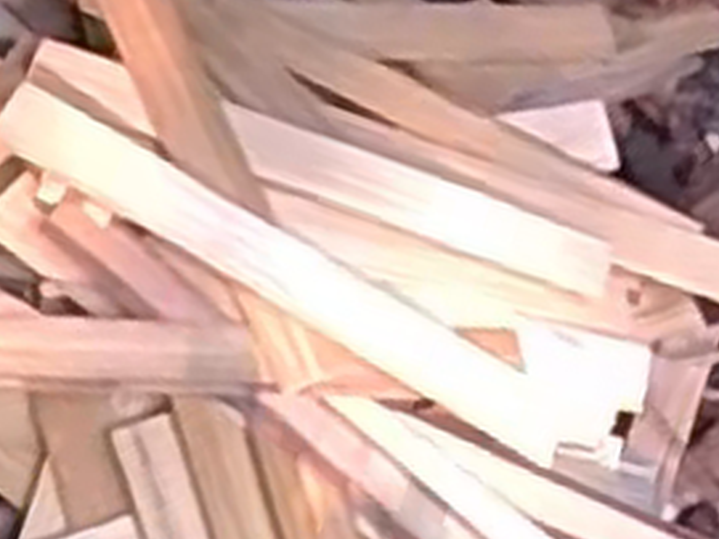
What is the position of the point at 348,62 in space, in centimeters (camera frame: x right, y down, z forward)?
(-0.4, -8.4, 73.5)

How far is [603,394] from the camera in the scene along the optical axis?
68.7 centimetres

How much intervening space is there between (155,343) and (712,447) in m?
0.26

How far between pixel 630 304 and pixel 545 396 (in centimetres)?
6.0

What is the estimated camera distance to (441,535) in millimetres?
638

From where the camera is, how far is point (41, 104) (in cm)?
63.2

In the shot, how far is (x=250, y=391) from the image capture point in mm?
625

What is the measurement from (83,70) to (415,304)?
14.8 centimetres

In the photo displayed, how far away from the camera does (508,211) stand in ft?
2.26

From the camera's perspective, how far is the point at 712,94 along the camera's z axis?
3.020ft

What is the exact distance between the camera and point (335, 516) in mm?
627

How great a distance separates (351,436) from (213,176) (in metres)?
0.11

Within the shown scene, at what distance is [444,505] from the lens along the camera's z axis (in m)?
0.64

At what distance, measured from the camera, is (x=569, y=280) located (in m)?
0.68

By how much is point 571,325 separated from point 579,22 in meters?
0.17

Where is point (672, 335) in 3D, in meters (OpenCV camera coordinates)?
(0.125, 0.027, 0.735)

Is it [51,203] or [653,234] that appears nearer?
[51,203]

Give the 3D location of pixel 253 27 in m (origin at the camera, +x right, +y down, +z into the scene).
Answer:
(-0.043, -0.098, 0.735)

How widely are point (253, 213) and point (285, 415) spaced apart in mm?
76
